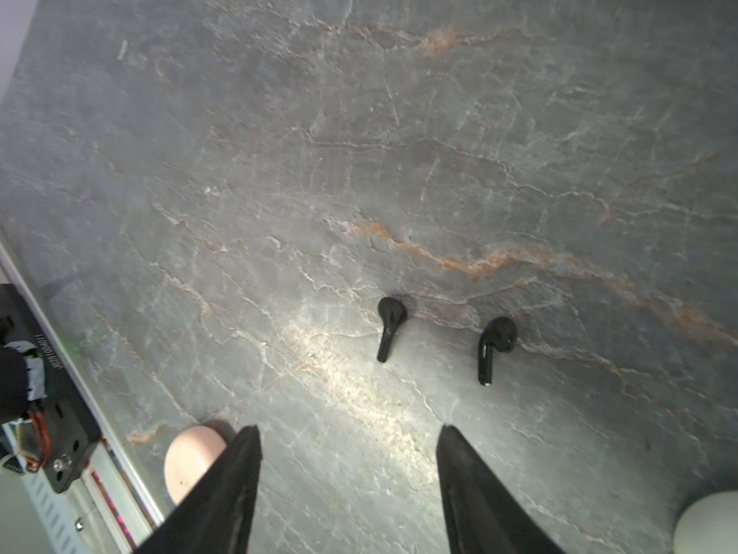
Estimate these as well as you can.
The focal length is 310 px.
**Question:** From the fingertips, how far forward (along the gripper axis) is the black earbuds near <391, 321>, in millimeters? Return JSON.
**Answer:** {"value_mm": 71}

